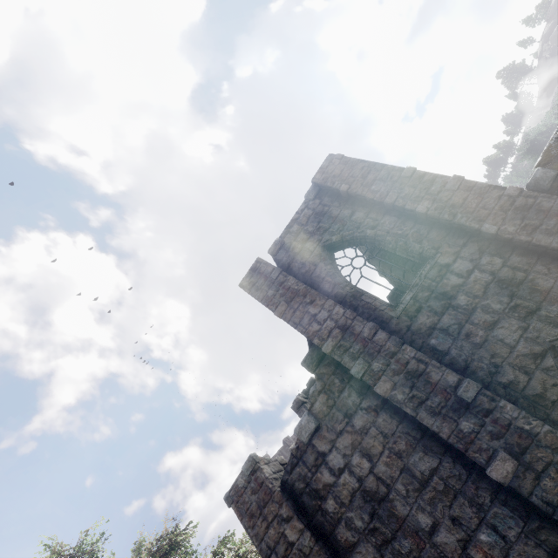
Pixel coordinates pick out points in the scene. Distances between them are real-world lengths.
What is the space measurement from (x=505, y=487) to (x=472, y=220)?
5717 mm

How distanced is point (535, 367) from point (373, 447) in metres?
3.75

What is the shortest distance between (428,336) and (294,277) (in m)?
4.13

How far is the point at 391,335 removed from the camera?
6.90m

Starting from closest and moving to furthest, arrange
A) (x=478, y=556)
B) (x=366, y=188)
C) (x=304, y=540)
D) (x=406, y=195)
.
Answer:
(x=478, y=556)
(x=304, y=540)
(x=406, y=195)
(x=366, y=188)

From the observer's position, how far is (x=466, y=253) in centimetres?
709

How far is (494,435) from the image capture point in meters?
5.31

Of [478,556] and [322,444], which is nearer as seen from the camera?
[478,556]

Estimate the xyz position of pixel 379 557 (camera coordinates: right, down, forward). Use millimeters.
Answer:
(2066, 5714, 5723)

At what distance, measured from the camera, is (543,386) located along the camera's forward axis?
5.45 m

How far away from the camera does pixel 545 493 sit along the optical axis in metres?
4.75

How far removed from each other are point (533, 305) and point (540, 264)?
999mm

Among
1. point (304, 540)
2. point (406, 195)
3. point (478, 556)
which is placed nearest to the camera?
point (478, 556)

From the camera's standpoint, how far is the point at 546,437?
4.98 m

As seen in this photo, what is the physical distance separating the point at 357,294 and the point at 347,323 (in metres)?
1.05

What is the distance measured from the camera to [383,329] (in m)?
7.34

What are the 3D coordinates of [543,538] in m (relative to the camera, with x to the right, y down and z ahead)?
(4.55, 4.46, 4.80)

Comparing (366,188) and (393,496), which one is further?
(366,188)

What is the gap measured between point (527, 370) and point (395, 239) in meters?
4.26

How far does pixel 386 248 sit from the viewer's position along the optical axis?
8500 millimetres

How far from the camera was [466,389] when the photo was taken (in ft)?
18.8

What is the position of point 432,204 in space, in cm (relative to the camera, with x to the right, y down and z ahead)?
(422, -206, 770)

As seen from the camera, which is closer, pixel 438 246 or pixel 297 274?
pixel 438 246
